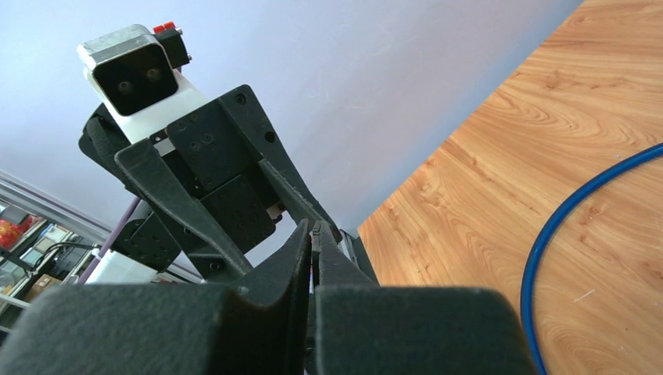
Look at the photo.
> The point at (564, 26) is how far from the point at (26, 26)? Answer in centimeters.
90.0 cm
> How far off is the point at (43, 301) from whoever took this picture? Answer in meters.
0.034 m
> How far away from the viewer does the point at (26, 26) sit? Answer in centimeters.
52.7 cm
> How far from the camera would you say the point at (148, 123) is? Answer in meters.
0.214 m
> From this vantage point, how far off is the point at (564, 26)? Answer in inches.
23.3 in
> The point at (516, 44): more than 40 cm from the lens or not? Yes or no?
Yes
